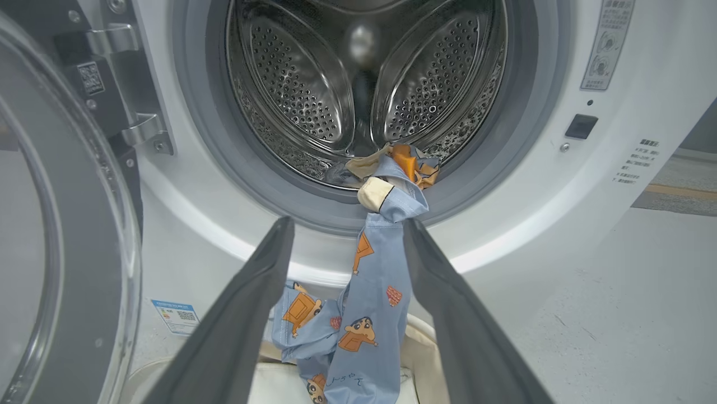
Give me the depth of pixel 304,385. The depth is 381 mm.
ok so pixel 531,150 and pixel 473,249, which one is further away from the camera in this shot Pixel 473,249 lies farther out.
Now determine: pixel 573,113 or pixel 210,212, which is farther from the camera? Pixel 210,212 lies farther out.
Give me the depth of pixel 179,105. Around 241 mm.
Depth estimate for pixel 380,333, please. Roughly 336 mm.
